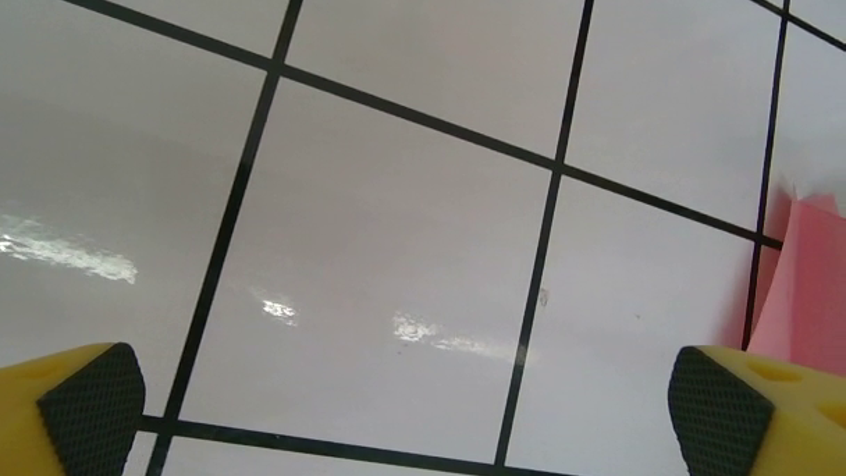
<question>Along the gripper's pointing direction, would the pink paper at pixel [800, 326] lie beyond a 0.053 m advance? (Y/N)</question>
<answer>Y.</answer>
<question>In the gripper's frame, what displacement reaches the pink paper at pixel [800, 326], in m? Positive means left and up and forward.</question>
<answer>-0.163, -0.085, 0.104</answer>
